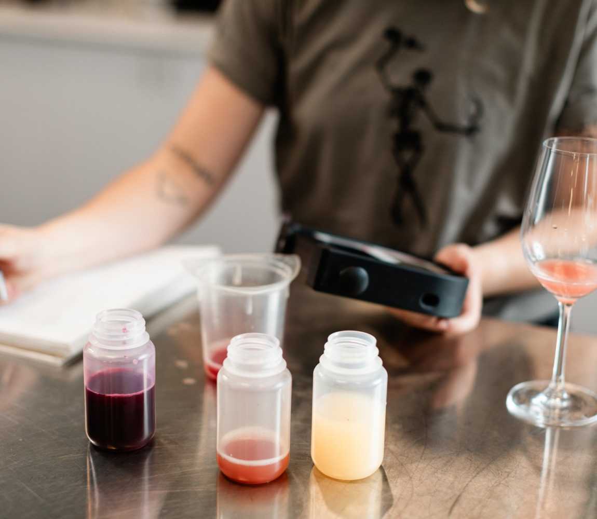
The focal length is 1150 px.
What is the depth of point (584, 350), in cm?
99.5
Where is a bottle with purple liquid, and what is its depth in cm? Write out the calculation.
Pixel: (120, 382)
Edge pixels: (119, 309), (120, 450)
Apparent span = √((120 - 119)² + (450 - 309)²) = 141 px
Actual span ≈ 9.4 cm
Distance = focal length × actual span / apparent span = 1150 × 9.4 / 141 = 76.7 cm
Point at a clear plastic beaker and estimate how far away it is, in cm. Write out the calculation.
Pixel: (241, 299)
Edge pixels: (203, 360), (278, 255)
Apparent span = √((278 - 203)² + (360 - 255)²) = 129 px
Actual span ≈ 10.3 cm
Distance = focal length × actual span / apparent span = 1150 × 10.3 / 129 = 91.8 cm
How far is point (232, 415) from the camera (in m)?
0.748
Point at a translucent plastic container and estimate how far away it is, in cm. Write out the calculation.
Pixel: (349, 407)
Edge pixels: (346, 479), (351, 331)
Apparent span = √((351 - 346)² + (479 - 331)²) = 148 px
Actual span ≈ 9.6 cm
Distance = focal length × actual span / apparent span = 1150 × 9.6 / 148 = 74.6 cm
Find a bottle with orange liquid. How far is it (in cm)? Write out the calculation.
Pixel: (253, 410)
Edge pixels: (252, 483), (254, 333)
Apparent span = √((254 - 252)² + (483 - 333)²) = 150 px
Actual span ≈ 9.7 cm
Distance = focal length × actual span / apparent span = 1150 × 9.7 / 150 = 74.4 cm
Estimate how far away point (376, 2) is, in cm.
120.4
